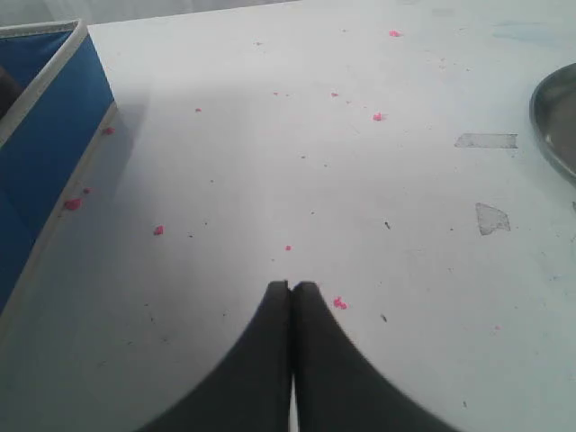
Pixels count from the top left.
The distance of point 492,41 from the blue box at pixel 45,126 is about 481 mm.
The estimated distance from point 410,193 to point 426,176 is 25 mm.
The z-distance from the camera to the blue box at pixel 45,126 is 332 mm.
From where the picture was taken, point 426,176 is about 357 mm away.
